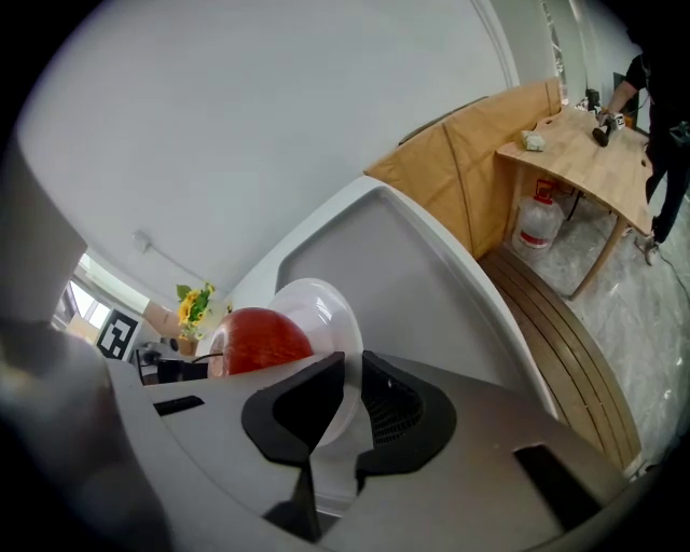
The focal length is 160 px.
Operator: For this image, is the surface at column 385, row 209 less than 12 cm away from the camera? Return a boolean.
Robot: false
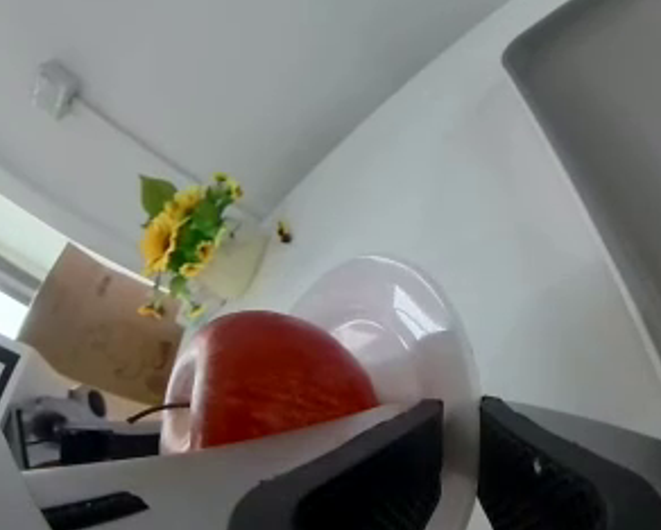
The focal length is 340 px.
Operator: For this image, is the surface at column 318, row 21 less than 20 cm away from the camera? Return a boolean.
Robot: false
